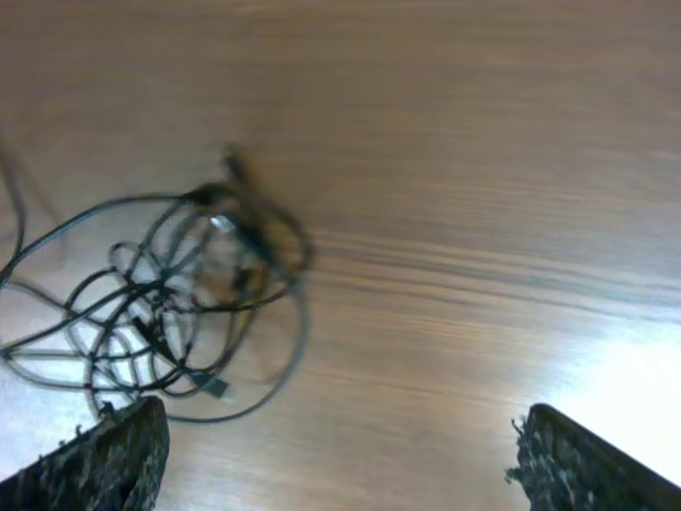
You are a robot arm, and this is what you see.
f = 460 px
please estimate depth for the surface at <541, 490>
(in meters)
It's 0.085 m away.
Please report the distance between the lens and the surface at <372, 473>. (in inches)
The depth is 13.6 in.
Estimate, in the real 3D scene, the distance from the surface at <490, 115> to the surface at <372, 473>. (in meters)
Around 0.265 m.
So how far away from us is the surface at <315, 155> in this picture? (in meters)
Close to 0.281 m.
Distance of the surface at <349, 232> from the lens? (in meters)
The camera is 0.291 m from the surface at <349, 232>.
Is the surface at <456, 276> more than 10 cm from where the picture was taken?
yes
